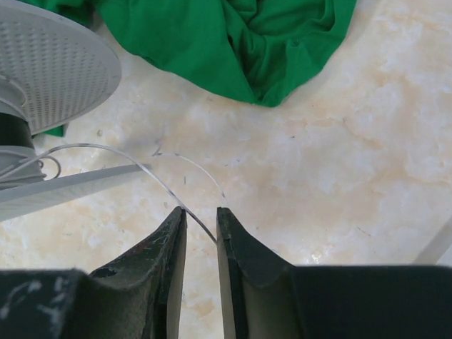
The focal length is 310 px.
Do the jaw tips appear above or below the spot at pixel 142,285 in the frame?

above

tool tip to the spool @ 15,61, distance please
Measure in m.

0.107 meters

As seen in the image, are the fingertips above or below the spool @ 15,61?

below

